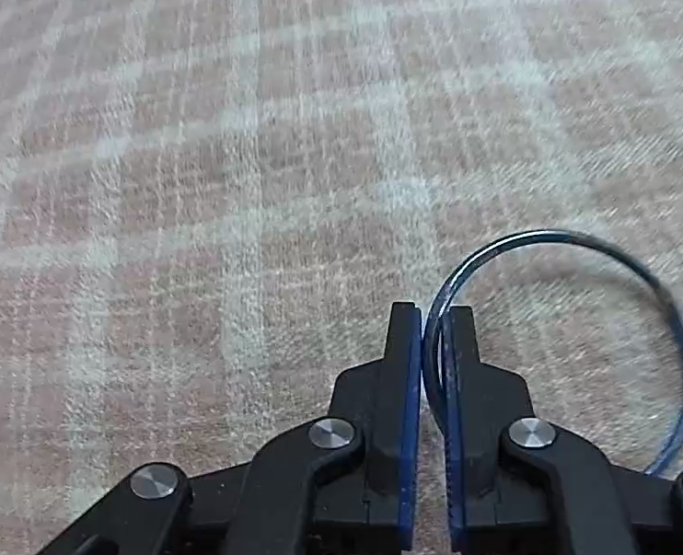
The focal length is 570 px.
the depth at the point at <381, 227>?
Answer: 15.5 centimeters
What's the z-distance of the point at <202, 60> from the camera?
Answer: 19.7 centimeters
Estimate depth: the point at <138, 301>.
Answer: 15.6 centimeters
